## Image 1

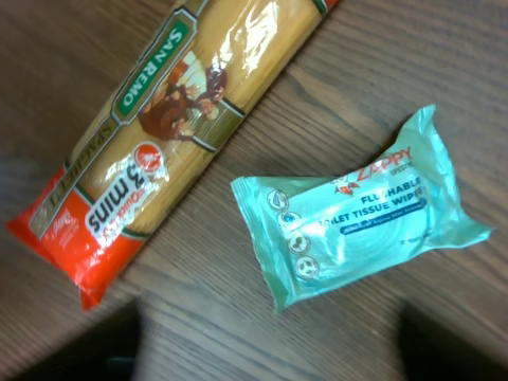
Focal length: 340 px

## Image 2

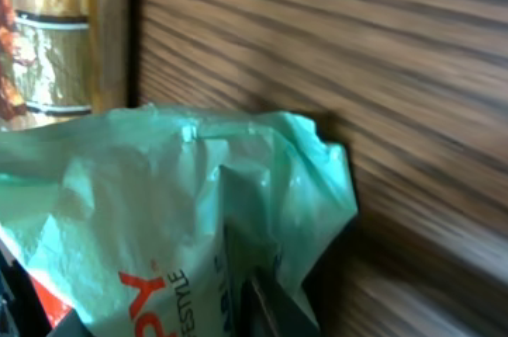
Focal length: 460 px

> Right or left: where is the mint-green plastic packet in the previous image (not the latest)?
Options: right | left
right
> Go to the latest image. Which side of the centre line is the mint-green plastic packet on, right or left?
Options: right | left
left
